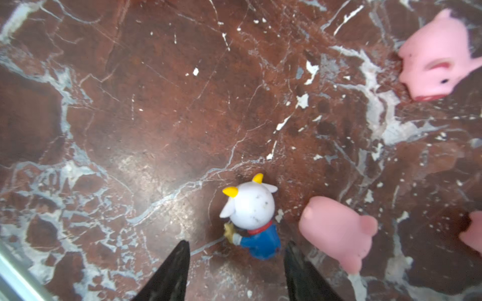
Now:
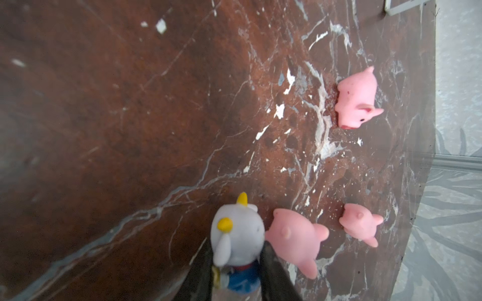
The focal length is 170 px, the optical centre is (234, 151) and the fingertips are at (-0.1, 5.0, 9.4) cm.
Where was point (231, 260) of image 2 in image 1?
[234, 217]
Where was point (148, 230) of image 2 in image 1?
[194, 195]
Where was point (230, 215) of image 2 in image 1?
[241, 186]
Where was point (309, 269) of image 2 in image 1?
[349, 262]
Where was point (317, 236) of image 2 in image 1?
[364, 228]
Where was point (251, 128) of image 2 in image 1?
[270, 121]
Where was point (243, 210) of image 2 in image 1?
[252, 184]
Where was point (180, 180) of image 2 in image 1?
[212, 164]
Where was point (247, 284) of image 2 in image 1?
[259, 248]
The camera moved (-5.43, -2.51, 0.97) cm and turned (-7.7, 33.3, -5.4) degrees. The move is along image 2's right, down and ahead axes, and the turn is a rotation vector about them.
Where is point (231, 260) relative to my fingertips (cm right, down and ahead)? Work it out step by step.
Same point in image 1: (234, 217)
Lens distortion: small
Without the rotation = (234, 217) rotated by (7.7, -33.3, 5.4) degrees = (118, 196)
Parallax in x = 118 - 231 = -113 px
Pixels from centre = 118 - 234 = -116 px
Depth = (focal length · move right - pixels from centre · move ahead) / parallax = (170 · (-5.43) - (-116) · 0.97) / (-113) = (-923.1 - (-112.52)) / (-113) = -810.58 / (-113) = 7.2 cm
Right of the camera ≈ -0.1 cm
Down from the camera ≈ 4.3 cm
Offset = (right, down, depth) - fingertips = (-0.1, 4.3, 7.2) - (-0.1, 5.0, 9.4) = (0.0, -0.7, -2.2) cm
Would the fingertips close on that exact spot? maybe
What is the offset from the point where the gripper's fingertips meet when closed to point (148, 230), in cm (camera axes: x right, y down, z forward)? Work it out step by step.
Same point in image 1: (194, 195)
Lens distortion: small
Without the rotation = (194, 195) rotated by (7.7, -33.3, 5.4) degrees = (53, 172)
Parallax in x = 53 - 148 = -95 px
Pixels from centre = 53 - 234 = -181 px
Depth = (focal length · move right - pixels from centre · move ahead) / parallax = (170 · (-5.43) - (-181) · 0.97) / (-95) = (-923.1 - (-175.57)) / (-95) = -747.53 / (-95) = 7.9 cm
Right of the camera ≈ -4.0 cm
Down from the camera ≈ 3.4 cm
Offset = (right, down, depth) - fingertips = (-4.0, 3.4, 7.9) - (-0.1, 5.0, 9.4) = (-3.9, -1.6, -1.5) cm
Would the fingertips close on that exact spot? no
